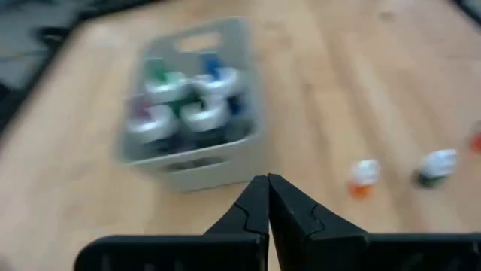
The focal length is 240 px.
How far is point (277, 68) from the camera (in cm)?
34.7
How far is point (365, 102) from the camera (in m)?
0.276
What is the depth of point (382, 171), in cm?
22.6
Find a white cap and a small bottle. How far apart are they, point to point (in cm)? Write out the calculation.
White cap: at (366, 169), depth ≈ 19.1 cm
Small bottle: at (204, 115), depth ≈ 19.0 cm
Difference across the image ≈ 13.4 cm
Depth difference = 19.1 - 19.0 = 0.1 cm
Straight-line distance = √(difference across the image² + depth difference²) = √(13.4² + 0.1²) = 13.4 cm
